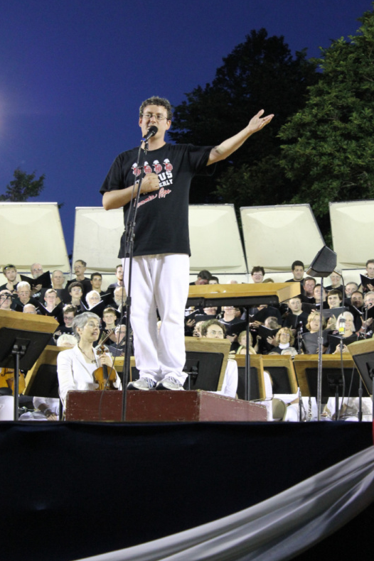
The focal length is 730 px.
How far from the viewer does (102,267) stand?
13.6 meters

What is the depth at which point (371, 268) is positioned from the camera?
34.2 feet

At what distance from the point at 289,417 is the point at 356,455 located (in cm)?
427

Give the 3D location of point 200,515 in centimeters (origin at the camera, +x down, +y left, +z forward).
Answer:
(85, -5, 268)

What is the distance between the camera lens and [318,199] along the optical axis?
18073 millimetres

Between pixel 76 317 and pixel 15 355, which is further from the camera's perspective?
pixel 76 317

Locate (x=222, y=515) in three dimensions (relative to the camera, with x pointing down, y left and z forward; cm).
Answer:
(85, -13, 266)

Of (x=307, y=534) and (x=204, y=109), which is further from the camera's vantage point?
(x=204, y=109)

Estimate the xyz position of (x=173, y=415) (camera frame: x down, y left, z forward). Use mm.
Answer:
(596, 58, 3233)

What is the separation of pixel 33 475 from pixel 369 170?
15834 millimetres

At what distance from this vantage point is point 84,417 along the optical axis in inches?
139

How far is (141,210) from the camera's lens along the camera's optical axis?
3.88 m

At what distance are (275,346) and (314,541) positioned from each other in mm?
5837

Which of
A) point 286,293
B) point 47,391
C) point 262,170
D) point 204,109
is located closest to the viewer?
point 286,293

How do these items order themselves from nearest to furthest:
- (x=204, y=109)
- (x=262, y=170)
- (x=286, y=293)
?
(x=286, y=293) < (x=262, y=170) < (x=204, y=109)

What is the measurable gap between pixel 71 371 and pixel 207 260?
813 centimetres

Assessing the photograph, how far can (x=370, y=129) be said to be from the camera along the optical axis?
17.5 m

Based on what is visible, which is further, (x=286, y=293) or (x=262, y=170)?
(x=262, y=170)

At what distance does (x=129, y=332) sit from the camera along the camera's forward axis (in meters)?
3.44

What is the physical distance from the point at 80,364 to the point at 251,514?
3061 mm

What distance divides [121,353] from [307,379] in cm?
187

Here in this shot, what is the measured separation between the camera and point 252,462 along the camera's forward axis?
2673mm

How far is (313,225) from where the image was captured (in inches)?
528
